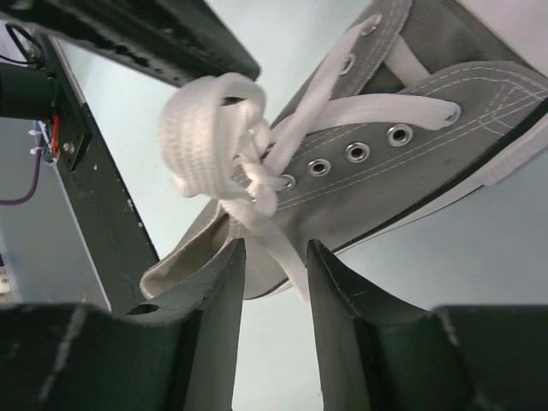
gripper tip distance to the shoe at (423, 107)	8.1 centimeters
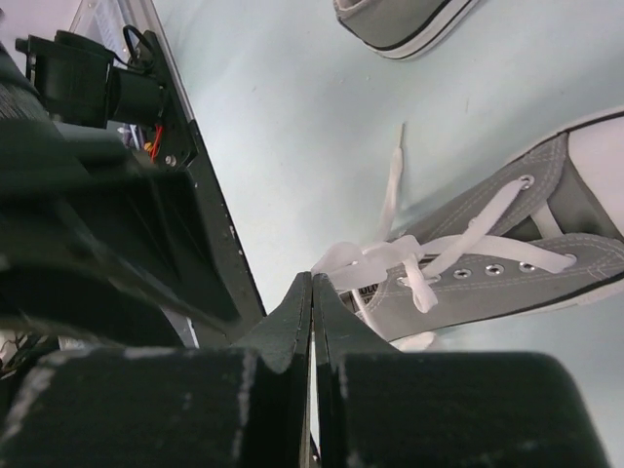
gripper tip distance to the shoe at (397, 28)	18.8 centimeters
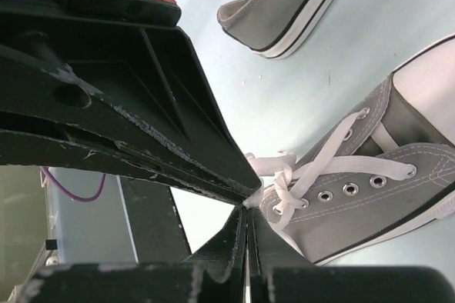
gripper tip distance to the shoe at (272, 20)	18.8 centimeters
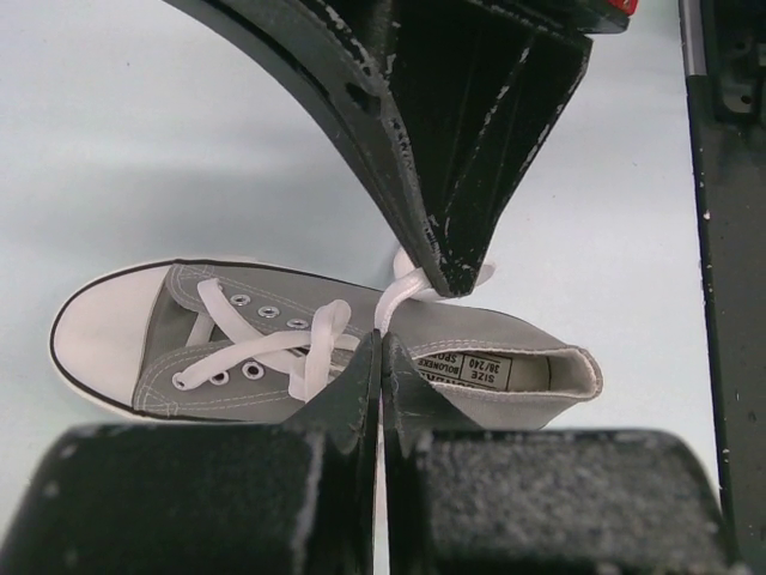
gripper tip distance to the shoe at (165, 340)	12.0 centimeters
